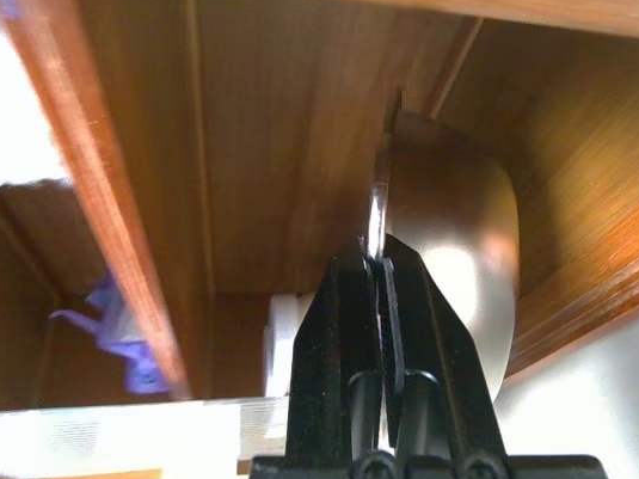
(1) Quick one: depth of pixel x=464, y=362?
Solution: 7.2 centimetres
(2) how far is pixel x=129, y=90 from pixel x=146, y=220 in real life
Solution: 5.0 centimetres
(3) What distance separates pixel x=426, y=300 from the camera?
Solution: 8.2 centimetres
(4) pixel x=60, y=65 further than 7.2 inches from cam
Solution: no
